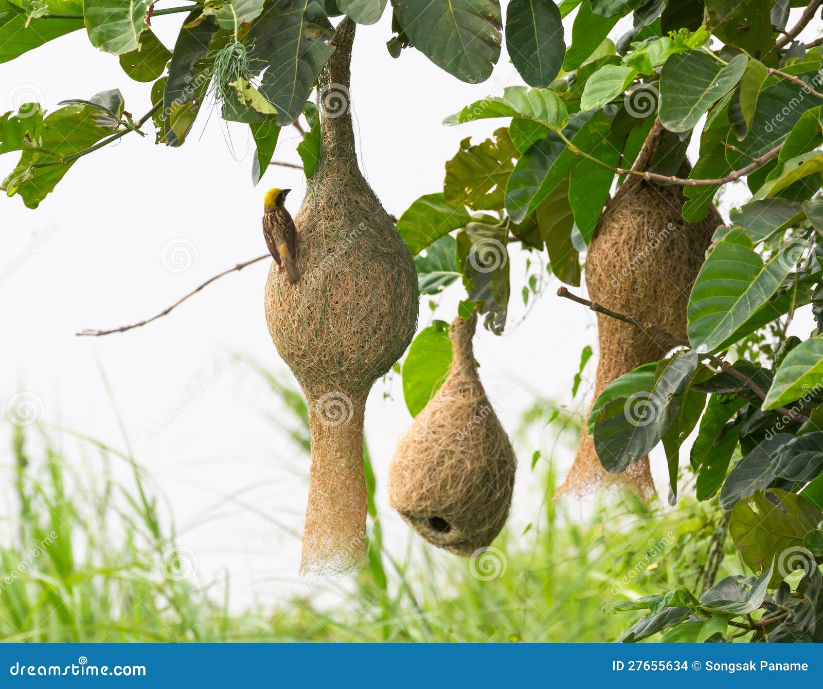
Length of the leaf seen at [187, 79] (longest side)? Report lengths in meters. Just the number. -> 0.2
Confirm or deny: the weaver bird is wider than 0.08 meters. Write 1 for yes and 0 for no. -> 0
